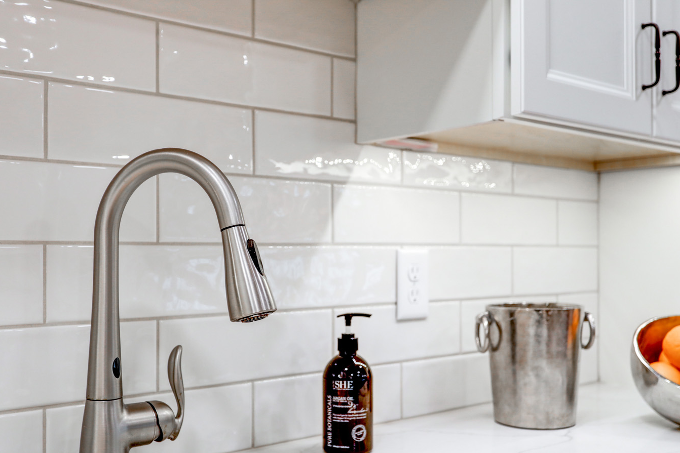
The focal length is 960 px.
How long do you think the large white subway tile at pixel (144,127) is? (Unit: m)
0.28 m.

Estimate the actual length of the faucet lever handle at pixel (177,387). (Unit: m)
0.11 m.

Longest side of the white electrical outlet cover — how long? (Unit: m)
0.11 m.

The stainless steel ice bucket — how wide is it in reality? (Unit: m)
0.19 m.

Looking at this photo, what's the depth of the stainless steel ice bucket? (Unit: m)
1.46 m.

